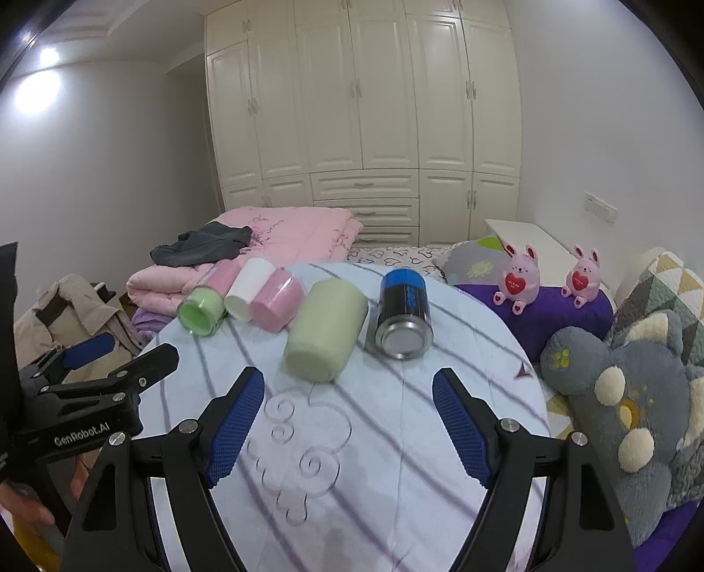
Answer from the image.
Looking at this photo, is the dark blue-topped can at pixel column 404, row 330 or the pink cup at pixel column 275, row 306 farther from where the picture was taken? The pink cup
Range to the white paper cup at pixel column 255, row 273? Approximately 40.3 cm
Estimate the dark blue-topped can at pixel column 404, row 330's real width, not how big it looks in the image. Approximately 5.9 cm
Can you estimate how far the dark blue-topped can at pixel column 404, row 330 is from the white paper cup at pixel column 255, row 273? Approximately 24.7 cm
